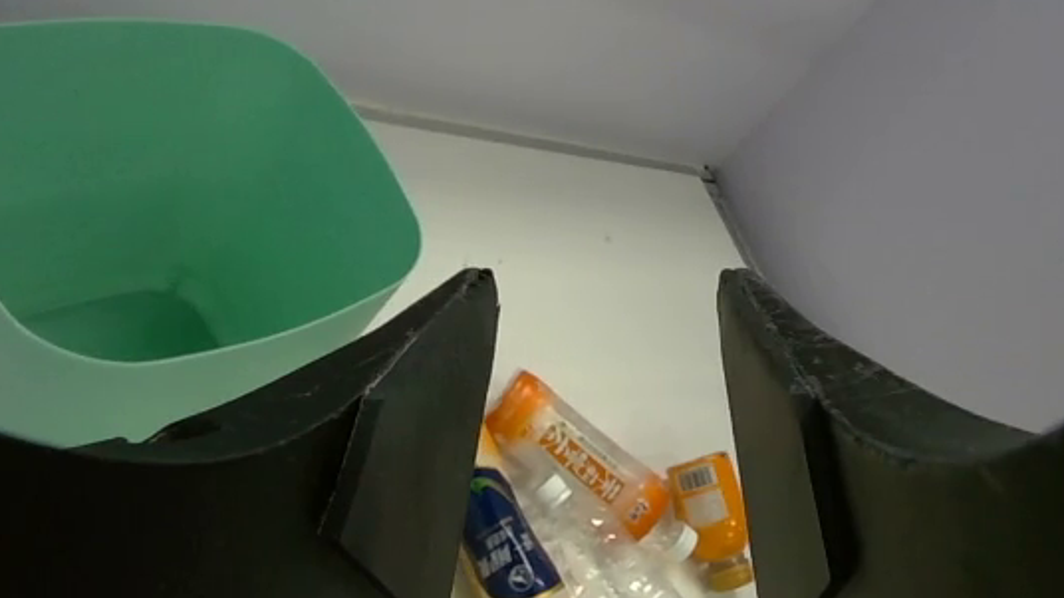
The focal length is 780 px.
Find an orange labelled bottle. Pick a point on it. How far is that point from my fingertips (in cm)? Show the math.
Where the fingertips would meet: at (604, 280), depth ≈ 14.9 cm
Orange labelled bottle: at (531, 422), depth ≈ 64.8 cm
Forward = object depth - fingertip depth = 64.8 - 14.9 = 49.9 cm
Right of the fingertips ≈ -8.1 cm
Down from the fingertips ≈ 17.2 cm
Straight-line distance = √(forward² + right² + down²) = √(49.9² + (-8.1)² + 17.2²) = 53.4 cm
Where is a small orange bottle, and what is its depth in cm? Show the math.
Pixel: (705, 493)
Edges: (694, 459), (737, 587)
Apparent span = √((737 - 694)² + (587 - 459)²) = 135 px
True span ≈ 11.7 cm
Distance from the camera = focal length × true span / apparent span = 780 × 11.7 / 135 = 67.6 cm
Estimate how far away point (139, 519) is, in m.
0.048
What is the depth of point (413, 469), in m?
0.095
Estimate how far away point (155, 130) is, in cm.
47.9
